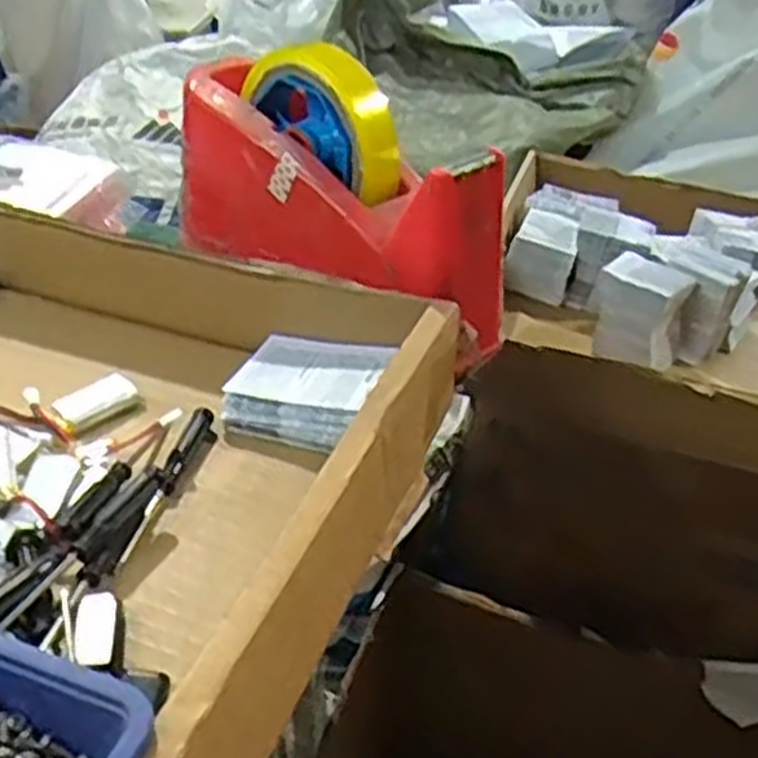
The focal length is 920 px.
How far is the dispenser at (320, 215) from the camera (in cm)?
46.4
